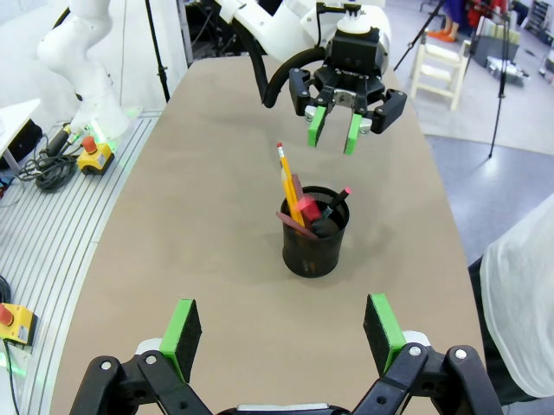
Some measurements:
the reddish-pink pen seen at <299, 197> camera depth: 375 millimetres
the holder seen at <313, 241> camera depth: 358 millimetres
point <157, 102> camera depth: 1887 millimetres
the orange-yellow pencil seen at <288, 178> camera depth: 381 millimetres
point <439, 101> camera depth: 2478 millimetres
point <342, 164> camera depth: 569 millimetres
